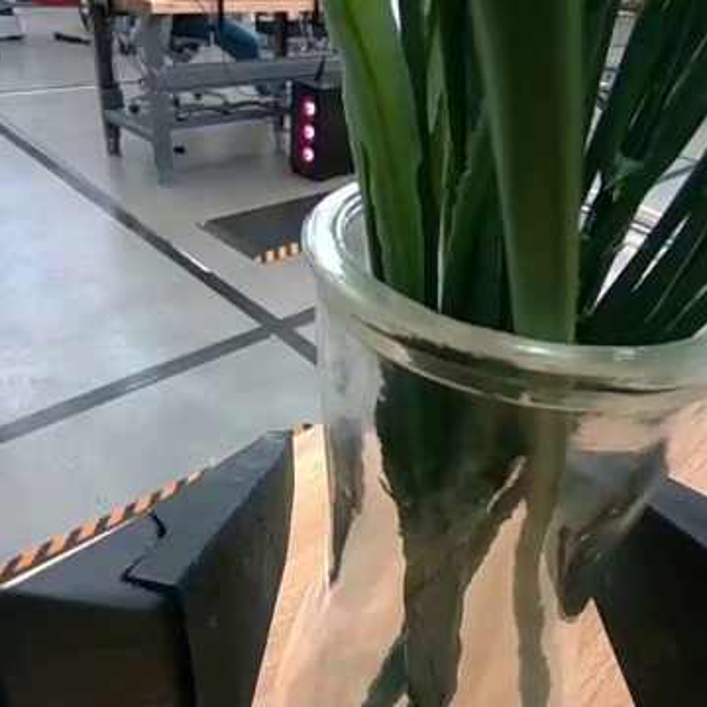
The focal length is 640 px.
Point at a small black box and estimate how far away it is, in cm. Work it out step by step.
Position in the image: (323, 160)
Edges: (315, 82), (322, 180)
Apparent span = sqrt((322 - 315)^2 + (180 - 82)^2) = 98 px
True span: about 48.5 cm
Distance = focal length * true span / apparent span = 640 * 48.5 / 98 = 316.7 cm
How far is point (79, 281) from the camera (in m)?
2.34
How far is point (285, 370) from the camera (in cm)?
200.8
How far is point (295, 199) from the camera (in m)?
3.14
